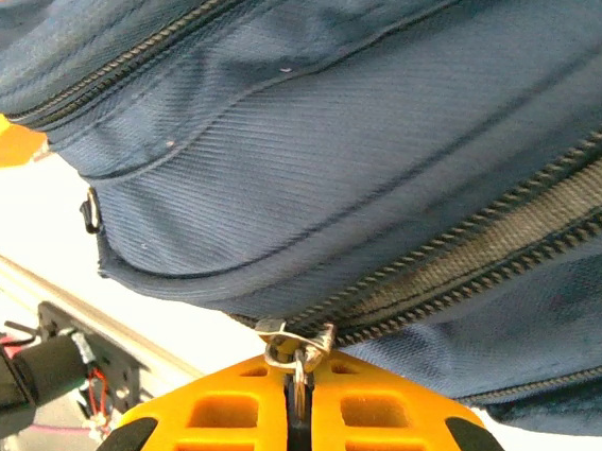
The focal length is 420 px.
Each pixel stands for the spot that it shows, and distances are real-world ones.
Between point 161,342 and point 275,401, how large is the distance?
0.349m

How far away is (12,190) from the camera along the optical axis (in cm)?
52.0

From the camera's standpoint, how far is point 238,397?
72 mm

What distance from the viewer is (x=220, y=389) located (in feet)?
0.236

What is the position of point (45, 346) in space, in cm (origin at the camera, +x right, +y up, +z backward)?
(-27.3, -12.9, -44.4)

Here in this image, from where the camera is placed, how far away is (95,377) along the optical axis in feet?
1.529

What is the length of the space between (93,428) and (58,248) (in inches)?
8.41

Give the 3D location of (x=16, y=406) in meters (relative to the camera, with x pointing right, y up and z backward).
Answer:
(-0.267, -0.170, -0.390)

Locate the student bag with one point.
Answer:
(333,125)

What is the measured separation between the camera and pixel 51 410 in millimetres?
590

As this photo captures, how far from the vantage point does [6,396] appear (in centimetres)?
38.4

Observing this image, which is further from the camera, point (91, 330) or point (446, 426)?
point (91, 330)

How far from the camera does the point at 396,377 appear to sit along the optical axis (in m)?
0.077

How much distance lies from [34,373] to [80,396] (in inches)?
4.06

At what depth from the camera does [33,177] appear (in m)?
0.478

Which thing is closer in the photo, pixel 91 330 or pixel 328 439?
pixel 328 439

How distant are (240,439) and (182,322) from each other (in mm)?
320

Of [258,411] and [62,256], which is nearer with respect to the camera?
[258,411]
